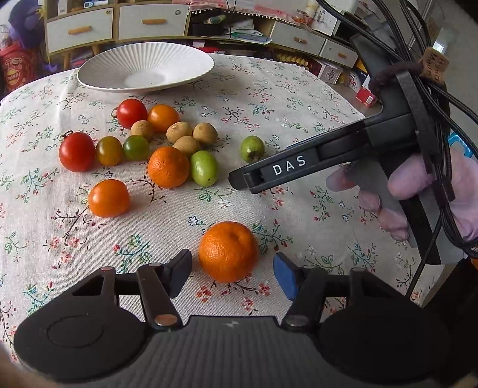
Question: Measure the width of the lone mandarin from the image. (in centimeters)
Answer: 3.9 cm

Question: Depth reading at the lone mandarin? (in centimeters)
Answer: 13.1 cm

